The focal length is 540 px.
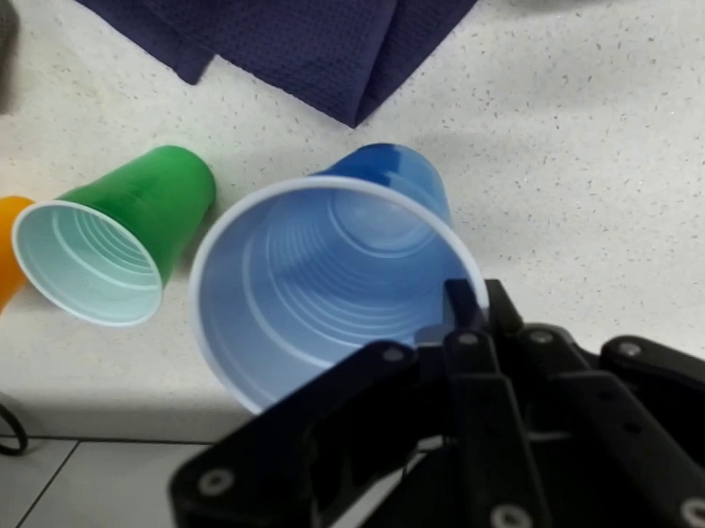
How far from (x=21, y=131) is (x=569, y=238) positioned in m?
0.429

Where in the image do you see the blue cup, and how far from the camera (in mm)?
[335, 278], 243 mm

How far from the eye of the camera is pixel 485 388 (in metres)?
0.102

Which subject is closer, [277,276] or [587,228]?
[277,276]

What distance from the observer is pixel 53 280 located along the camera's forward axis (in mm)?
347

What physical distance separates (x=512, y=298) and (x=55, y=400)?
54.2 centimetres

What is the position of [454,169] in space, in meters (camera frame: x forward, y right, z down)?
(0.378, 0.072, -0.067)

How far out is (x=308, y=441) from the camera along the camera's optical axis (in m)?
0.096

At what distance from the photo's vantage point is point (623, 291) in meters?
0.406

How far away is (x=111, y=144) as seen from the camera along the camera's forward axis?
423mm

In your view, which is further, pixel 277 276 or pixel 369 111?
pixel 369 111

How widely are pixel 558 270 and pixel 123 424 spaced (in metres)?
0.528

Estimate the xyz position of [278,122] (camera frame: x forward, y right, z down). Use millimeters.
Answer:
(385, -52, -101)

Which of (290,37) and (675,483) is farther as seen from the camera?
(290,37)

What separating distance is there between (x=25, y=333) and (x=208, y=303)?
51.0cm

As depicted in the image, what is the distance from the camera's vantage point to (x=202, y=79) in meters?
0.377

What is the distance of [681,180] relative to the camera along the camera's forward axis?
348mm

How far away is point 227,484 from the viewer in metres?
0.087
